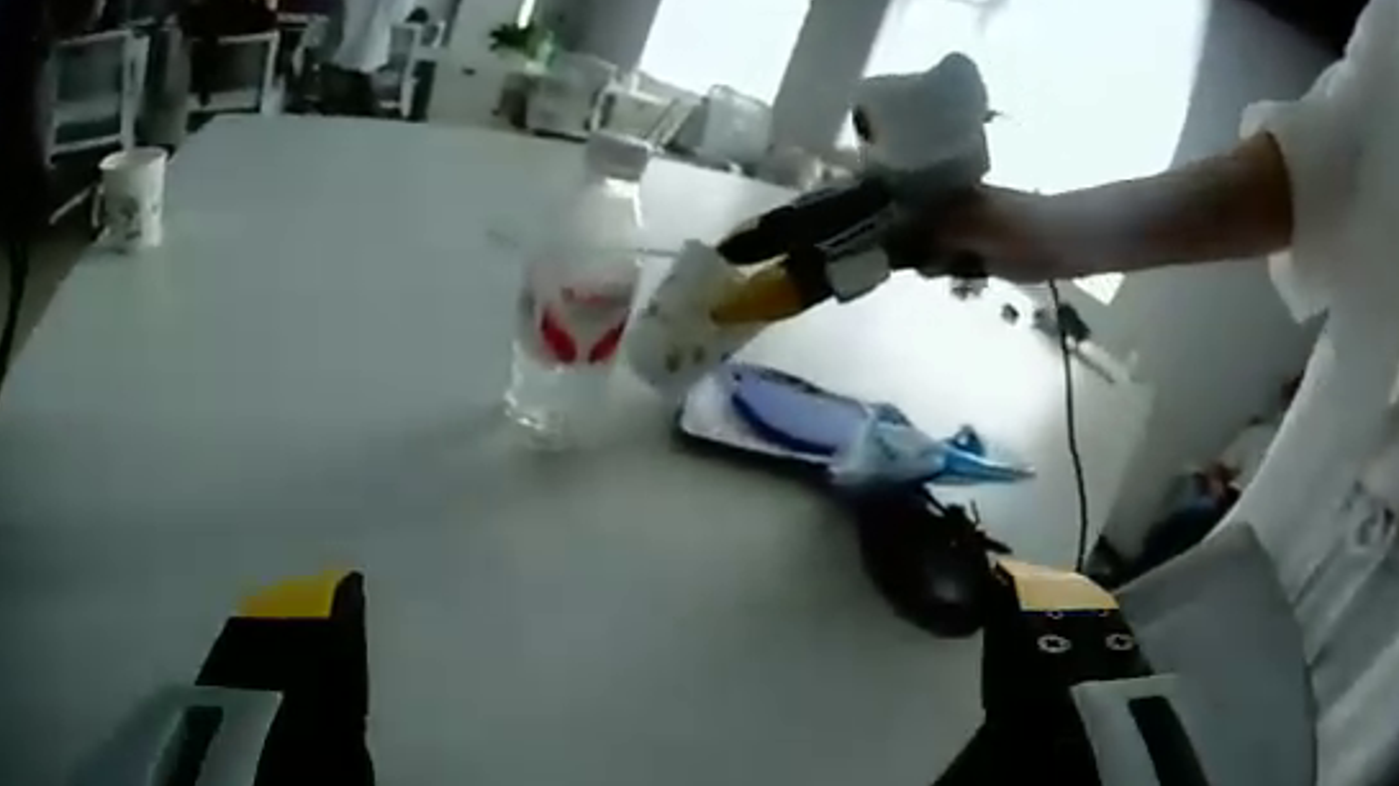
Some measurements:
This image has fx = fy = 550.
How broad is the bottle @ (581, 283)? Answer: The real width of the bottle @ (581, 283) is roughly 2.2 in.
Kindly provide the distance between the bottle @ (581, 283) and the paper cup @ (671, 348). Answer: Going straight from the bottle @ (581, 283) to the paper cup @ (671, 348) covers 3.1 in.
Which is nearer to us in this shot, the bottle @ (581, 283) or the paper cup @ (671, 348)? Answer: Between the bottle @ (581, 283) and the paper cup @ (671, 348), the one more in the foreground is the bottle.
